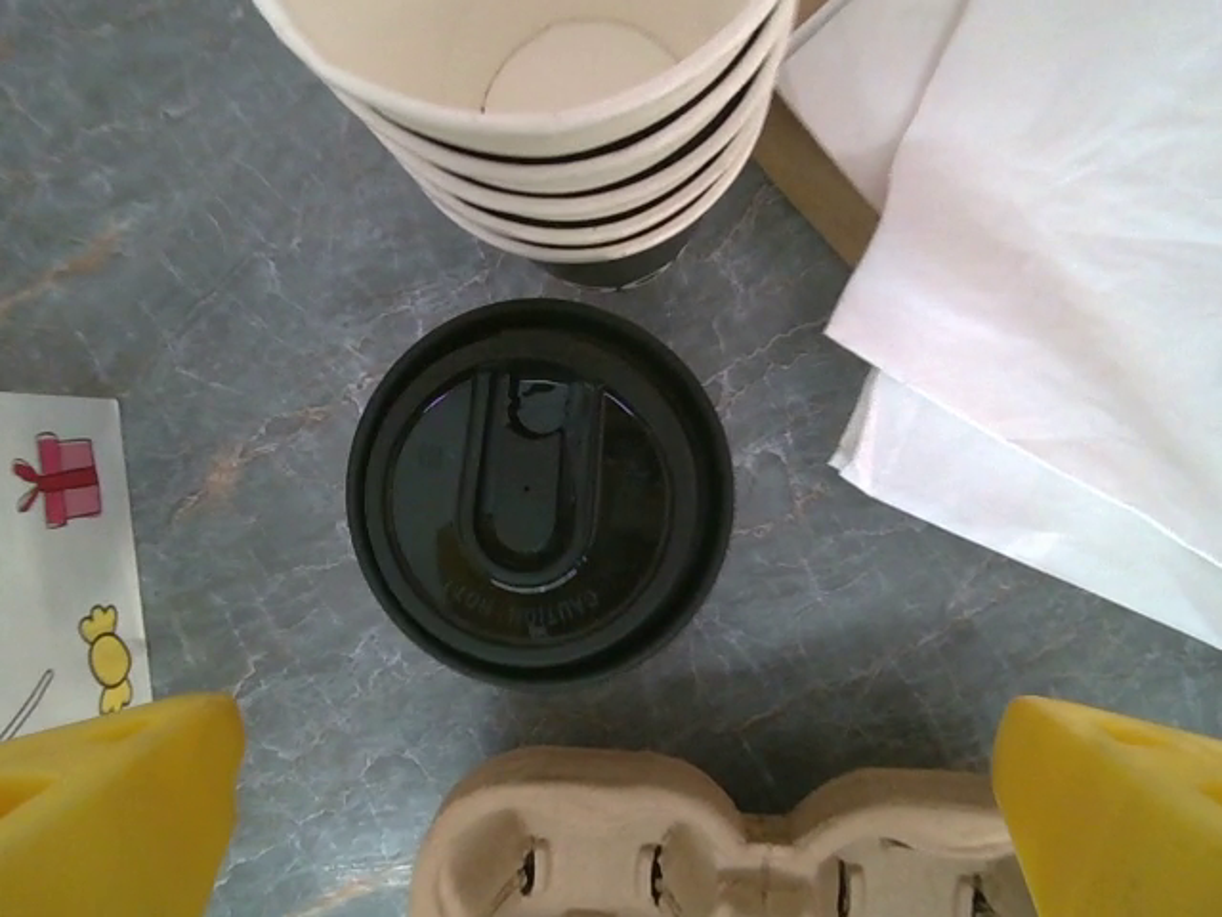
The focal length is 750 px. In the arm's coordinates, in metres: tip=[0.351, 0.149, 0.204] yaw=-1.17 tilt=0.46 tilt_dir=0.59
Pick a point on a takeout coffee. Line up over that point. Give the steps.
Takeout coffee: pixel (541, 490)
Where the gripper would land: (648, 620)
Offset right in the image ≈ -0.023 m
Offset up in the image ≈ 0.028 m
Image right, in the arm's axes = (cos(yaw), sin(yaw)) = (cos(-1.17), sin(-1.17)) = (0.390, -0.921)
Image up, in the arm's axes = (-sin(yaw), cos(yaw)) = (0.921, 0.390)
Move = offset right * image right + offset up * image up = -0.023 * (0.390, -0.921) + 0.028 * (0.921, 0.390) = (0.017, 0.032) m
Goal = tip + move = (0.351, 0.149) + (0.017, 0.032) = (0.368, 0.181) m
Distance to move = sqrt(0.017^2 + 0.032^2) = 0.036 m
Lined up before the move (within 0.02 m)? 0.036 >= 0.02, so no
